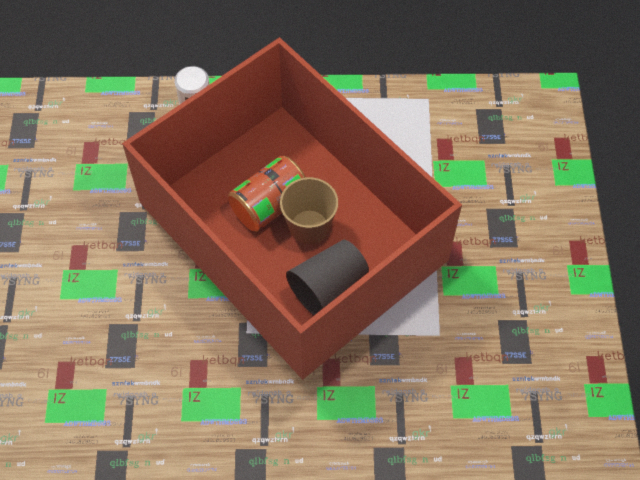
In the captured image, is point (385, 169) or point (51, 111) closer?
point (385, 169)

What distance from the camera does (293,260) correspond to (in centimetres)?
158.7

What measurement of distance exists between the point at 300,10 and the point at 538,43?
0.679 m

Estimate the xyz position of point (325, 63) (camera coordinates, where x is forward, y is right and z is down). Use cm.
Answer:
(283.2, 1.5, -48.9)

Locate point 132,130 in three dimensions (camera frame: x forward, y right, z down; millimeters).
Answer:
(1708, -313, -183)

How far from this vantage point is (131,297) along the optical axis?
5.118ft

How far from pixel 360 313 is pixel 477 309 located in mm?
200

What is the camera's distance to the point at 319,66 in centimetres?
282.7

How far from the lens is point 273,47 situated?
5.182 feet

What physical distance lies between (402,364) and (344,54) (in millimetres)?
1512

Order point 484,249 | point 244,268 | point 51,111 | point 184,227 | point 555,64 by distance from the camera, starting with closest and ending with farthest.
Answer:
point 244,268 → point 184,227 → point 484,249 → point 51,111 → point 555,64

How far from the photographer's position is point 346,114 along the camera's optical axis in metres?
1.545

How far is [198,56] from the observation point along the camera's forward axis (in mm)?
2843

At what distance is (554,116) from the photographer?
1.723 m

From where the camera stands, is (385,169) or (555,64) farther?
(555,64)

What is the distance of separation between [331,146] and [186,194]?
0.247 meters

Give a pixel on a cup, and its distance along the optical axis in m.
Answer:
(309, 209), 1.623 m

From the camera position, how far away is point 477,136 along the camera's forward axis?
170.4cm
